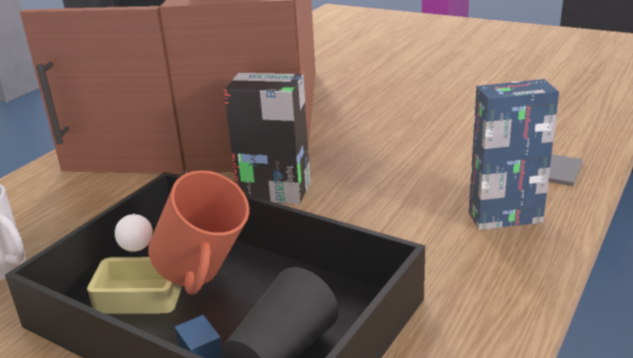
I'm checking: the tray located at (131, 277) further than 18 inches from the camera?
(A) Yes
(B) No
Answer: A
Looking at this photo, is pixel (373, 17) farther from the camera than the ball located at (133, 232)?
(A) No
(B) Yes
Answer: B
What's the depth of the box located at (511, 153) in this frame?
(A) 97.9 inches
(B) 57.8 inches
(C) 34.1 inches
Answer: C
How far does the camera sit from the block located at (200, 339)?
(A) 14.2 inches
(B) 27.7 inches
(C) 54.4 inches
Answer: B
